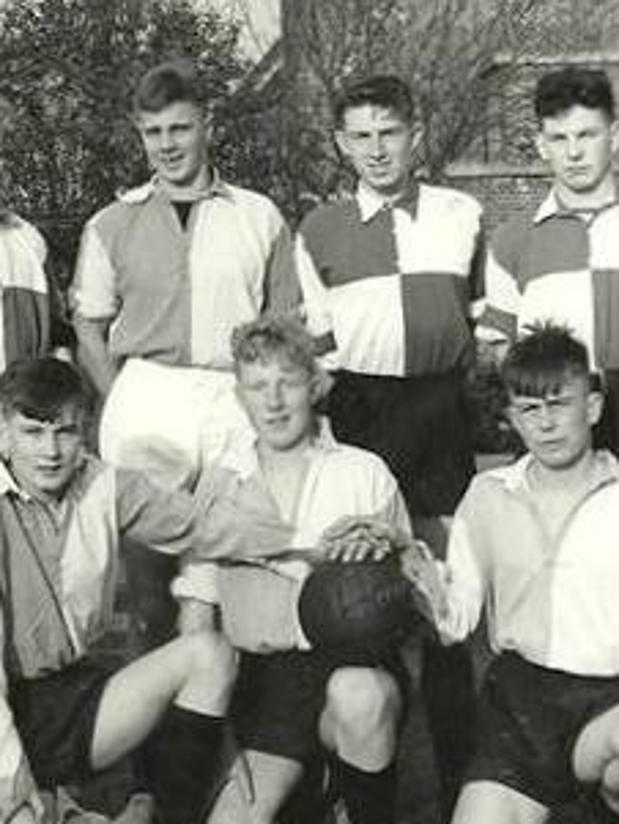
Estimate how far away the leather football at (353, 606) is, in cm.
463.3
